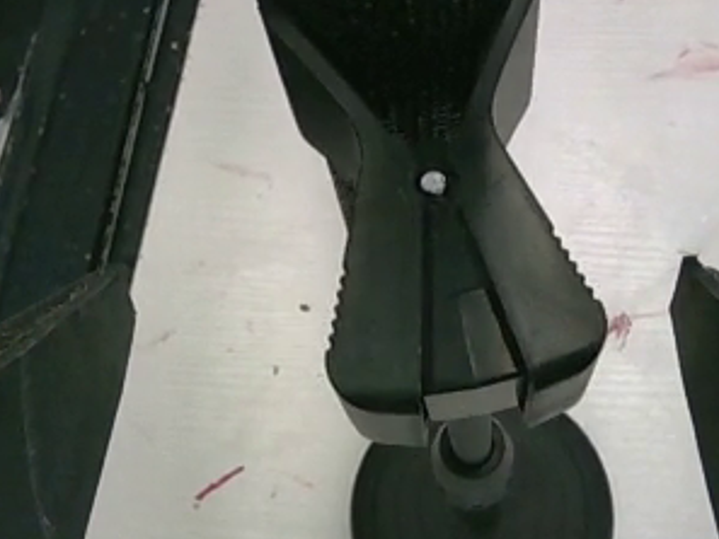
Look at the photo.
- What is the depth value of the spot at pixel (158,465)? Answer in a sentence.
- It's roughly 0.441 m from the lens.
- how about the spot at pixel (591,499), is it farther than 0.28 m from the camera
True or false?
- True.
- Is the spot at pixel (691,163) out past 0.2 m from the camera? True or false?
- True.
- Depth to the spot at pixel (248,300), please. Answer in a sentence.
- It's 0.463 m away.
